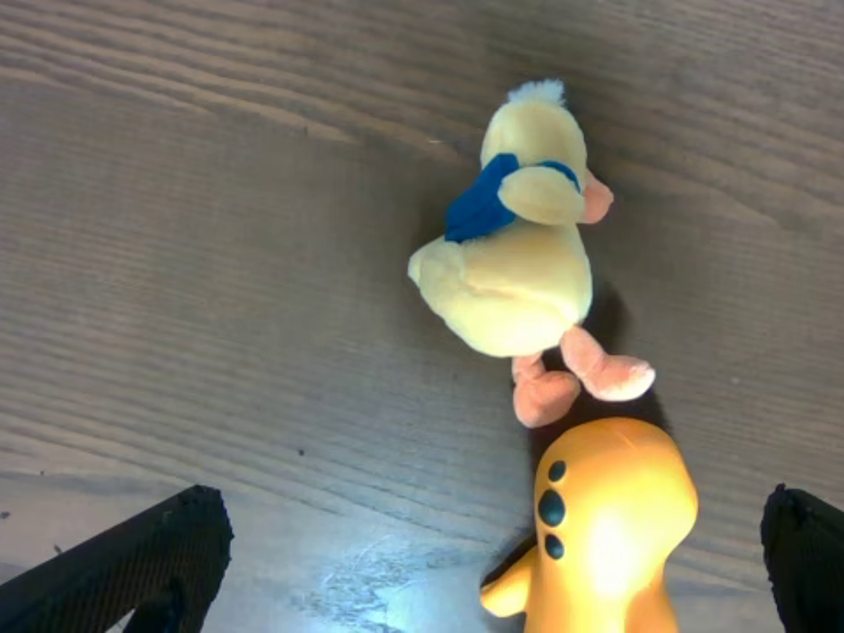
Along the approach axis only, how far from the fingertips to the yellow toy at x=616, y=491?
~95 mm
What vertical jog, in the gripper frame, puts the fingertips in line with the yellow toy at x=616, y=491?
Down 82 mm
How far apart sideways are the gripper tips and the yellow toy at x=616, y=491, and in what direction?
Right 49 mm
